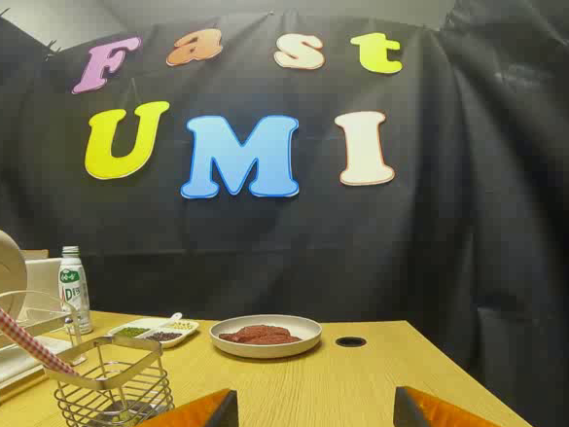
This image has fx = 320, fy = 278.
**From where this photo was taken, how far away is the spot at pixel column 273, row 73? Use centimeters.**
104.5

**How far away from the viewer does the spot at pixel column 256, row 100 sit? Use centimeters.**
101.5

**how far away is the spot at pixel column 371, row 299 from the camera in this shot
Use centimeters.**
82.1

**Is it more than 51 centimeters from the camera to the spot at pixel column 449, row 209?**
yes

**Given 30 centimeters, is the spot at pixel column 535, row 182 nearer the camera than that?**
no

